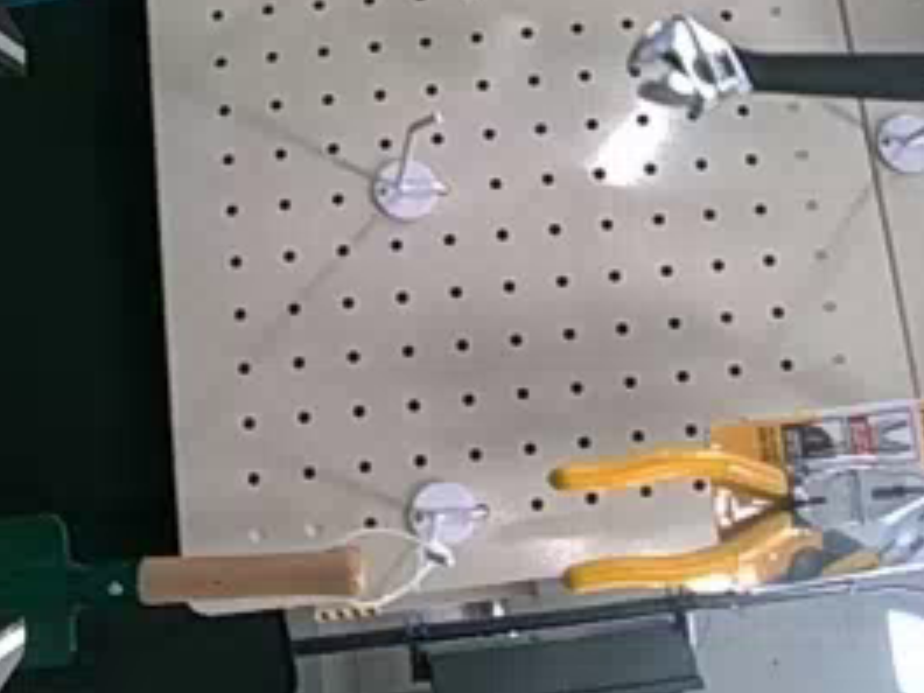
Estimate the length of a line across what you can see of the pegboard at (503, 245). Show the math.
Real size: about 39.3 cm
Edges: (167, 266), (880, 223)
Size in pixels = sqrt((880 - 167)^2 + (266 - 223)^2) = 714 px
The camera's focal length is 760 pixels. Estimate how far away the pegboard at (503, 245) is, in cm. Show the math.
Depth = focal length * real size / size in pixels = 760 * 39.3 / 714 = 41.8 cm
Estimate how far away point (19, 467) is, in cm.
40.4
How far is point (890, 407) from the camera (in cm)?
32.5
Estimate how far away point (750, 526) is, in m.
0.312
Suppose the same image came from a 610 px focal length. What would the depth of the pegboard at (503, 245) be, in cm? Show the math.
Depth = focal length * real size / size in pixels = 610 * 39.3 / 714 = 33.6 cm
